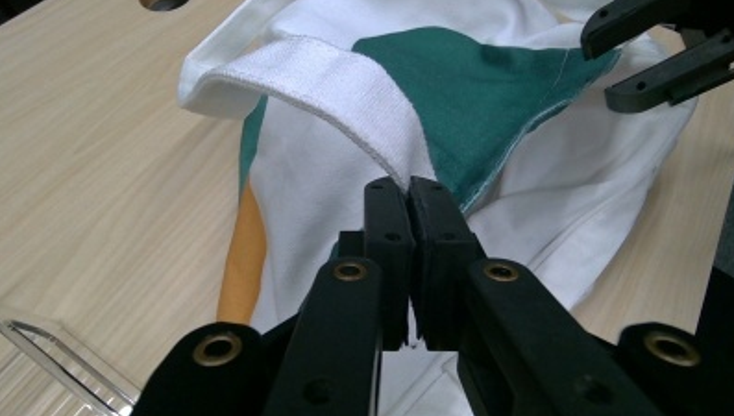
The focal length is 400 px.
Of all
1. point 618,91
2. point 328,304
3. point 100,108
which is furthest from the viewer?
point 100,108

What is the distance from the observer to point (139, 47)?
0.361 m

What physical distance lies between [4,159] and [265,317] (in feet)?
0.796

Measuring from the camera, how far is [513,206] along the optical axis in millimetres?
249

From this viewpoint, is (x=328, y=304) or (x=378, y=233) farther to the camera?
(x=378, y=233)

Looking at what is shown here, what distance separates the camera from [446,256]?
0.264 feet

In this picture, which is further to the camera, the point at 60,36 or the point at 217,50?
the point at 60,36

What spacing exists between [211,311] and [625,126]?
0.281 m

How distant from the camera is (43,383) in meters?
0.231

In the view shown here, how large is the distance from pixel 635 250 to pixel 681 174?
0.288 ft

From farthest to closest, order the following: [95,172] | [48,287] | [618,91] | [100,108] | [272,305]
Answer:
[100,108] > [95,172] > [48,287] > [272,305] > [618,91]

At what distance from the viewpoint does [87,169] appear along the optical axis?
0.981ft

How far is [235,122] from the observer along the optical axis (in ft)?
1.052

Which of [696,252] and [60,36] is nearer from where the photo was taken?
[696,252]

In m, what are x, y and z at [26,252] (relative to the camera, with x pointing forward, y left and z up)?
(0.267, 0.224, -0.029)

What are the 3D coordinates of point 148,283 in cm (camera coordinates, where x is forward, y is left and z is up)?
(25.8, 13.9, -4.8)

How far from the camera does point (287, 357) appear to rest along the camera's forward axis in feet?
0.182

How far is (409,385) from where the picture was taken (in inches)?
7.99

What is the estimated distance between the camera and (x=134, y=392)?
8.97 inches

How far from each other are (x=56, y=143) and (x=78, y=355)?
6.61 inches

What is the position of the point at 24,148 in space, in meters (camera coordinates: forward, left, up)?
(0.306, 0.257, 0.044)

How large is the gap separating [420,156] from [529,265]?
141 millimetres

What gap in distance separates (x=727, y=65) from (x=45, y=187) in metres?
0.395
